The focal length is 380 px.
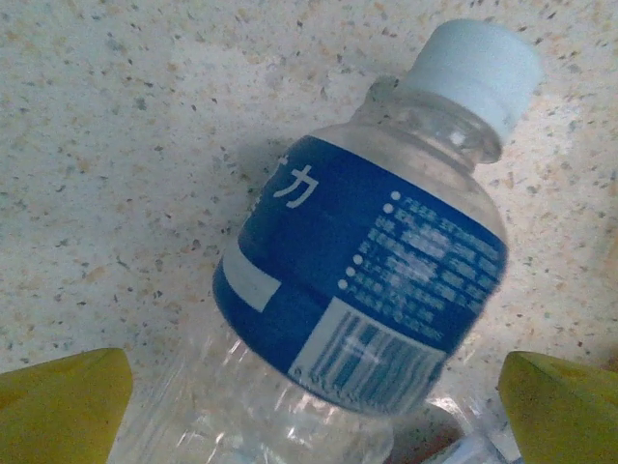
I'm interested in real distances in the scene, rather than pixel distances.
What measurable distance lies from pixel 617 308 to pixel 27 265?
0.220 m

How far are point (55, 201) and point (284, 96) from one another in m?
0.084

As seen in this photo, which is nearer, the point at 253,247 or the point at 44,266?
the point at 253,247

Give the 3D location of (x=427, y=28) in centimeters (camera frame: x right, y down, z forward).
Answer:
(3.9, -6.7, 12.4)

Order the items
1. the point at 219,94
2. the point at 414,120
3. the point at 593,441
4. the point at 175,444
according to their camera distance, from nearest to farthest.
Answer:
the point at 593,441, the point at 414,120, the point at 219,94, the point at 175,444

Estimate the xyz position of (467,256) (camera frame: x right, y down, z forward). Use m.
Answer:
(0.031, 0.005, 0.074)

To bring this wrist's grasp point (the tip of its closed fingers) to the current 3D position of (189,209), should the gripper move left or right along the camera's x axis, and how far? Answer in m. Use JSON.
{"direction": "left", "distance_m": 0.042}

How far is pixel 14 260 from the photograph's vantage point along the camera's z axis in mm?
127

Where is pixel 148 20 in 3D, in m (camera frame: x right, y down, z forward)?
(-0.051, -0.067, 0.118)

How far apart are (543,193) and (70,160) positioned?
16.6cm

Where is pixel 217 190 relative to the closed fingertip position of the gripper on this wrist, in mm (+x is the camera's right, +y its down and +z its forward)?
(-32, -48, 35)

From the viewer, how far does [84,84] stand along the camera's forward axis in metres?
0.119

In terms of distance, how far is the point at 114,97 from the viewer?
121 millimetres

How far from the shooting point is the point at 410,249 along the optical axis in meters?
0.071

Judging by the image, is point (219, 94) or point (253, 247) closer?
point (253, 247)

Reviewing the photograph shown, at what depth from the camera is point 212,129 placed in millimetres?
125

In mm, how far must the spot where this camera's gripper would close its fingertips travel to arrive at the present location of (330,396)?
19

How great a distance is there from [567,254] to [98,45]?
0.180 meters

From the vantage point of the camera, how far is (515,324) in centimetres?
14.5

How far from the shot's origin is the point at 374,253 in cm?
7.1

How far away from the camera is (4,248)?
4.97 inches

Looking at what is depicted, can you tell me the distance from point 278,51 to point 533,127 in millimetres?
93

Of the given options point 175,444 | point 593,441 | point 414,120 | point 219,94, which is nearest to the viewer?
point 593,441

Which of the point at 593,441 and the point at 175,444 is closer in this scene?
the point at 593,441

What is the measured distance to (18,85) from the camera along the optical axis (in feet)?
0.388

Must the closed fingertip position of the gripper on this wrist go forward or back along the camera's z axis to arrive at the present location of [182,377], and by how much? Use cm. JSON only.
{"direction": "forward", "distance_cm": 4.6}

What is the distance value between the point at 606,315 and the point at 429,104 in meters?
0.126
